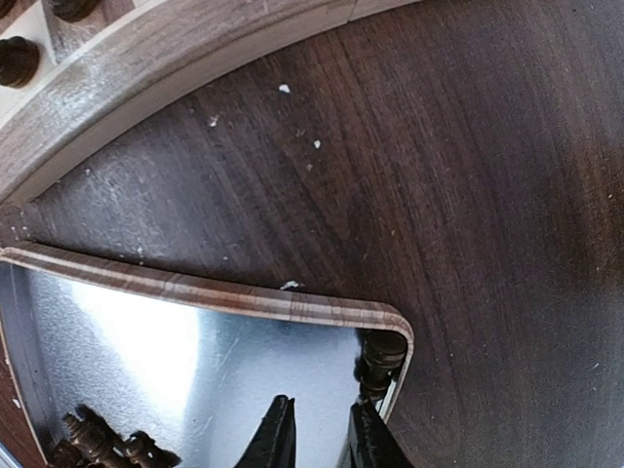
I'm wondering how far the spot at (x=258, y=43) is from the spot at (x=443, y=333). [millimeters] Around 125mm
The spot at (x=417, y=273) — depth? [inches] Around 5in
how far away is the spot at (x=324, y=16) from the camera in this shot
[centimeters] Around 8cm
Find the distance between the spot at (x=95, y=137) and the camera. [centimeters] Around 9cm
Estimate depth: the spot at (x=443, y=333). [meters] Around 0.12m
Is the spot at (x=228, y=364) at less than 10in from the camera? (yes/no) Yes
